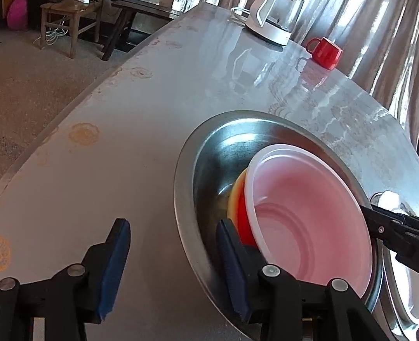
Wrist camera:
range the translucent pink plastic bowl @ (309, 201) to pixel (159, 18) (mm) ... 1937
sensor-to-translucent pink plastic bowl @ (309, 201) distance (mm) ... 168
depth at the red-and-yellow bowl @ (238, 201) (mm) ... 122
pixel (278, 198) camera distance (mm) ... 170
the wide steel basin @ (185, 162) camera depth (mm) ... 124
